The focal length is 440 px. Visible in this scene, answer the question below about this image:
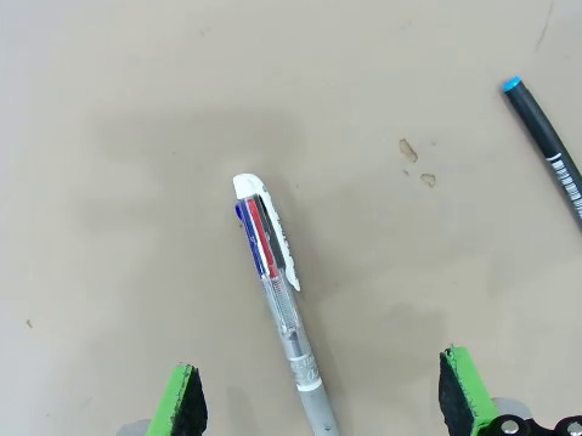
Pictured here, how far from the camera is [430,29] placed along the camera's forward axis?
0.16m

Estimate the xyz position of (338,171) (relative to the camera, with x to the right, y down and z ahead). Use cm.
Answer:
(1.8, -1.8, 16.8)

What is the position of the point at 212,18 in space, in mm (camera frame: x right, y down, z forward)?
(-31, -78, 158)

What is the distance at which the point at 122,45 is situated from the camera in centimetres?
16.0

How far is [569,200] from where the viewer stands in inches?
6.56

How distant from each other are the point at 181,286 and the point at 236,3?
0.12m

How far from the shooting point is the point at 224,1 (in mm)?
156

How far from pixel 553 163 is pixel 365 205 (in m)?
0.08

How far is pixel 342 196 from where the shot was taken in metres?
0.17

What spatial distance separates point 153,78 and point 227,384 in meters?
0.13

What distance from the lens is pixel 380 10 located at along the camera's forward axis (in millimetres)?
156

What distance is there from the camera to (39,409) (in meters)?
0.19

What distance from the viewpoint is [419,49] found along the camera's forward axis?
0.16 metres

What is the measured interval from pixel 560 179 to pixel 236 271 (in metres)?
0.14

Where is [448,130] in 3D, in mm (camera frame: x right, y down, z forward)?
(62, -35, 163)

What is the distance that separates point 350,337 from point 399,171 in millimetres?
72

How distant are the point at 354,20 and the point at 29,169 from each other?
0.488 ft

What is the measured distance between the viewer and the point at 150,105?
0.16m
